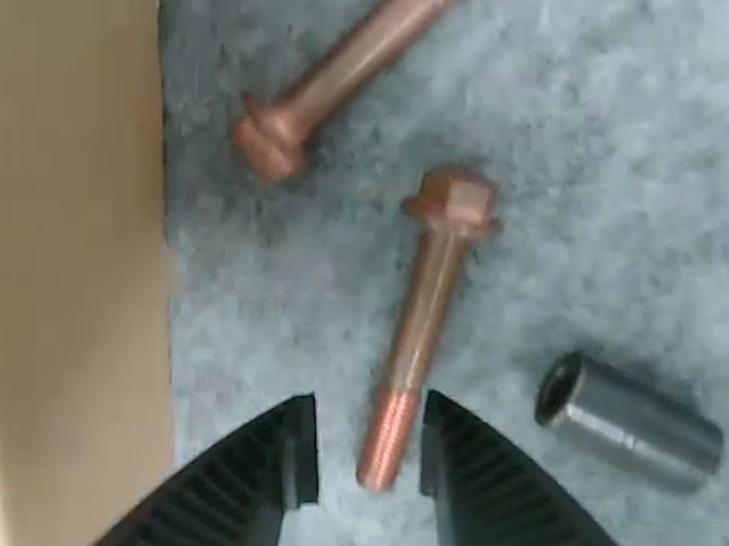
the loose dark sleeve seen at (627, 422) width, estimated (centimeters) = 1.7
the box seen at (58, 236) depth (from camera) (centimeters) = 11.3
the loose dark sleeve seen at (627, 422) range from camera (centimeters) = 14.2
